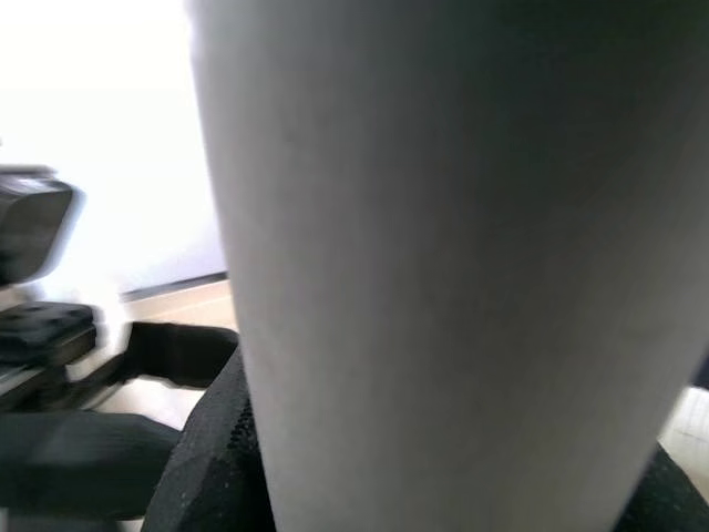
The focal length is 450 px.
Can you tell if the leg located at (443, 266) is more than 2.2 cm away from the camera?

yes

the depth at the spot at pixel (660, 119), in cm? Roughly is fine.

4

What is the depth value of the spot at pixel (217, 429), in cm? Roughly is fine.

6

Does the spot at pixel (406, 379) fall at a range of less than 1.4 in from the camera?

no

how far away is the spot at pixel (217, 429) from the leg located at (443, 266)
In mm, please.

42

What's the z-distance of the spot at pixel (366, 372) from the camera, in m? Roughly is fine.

0.05

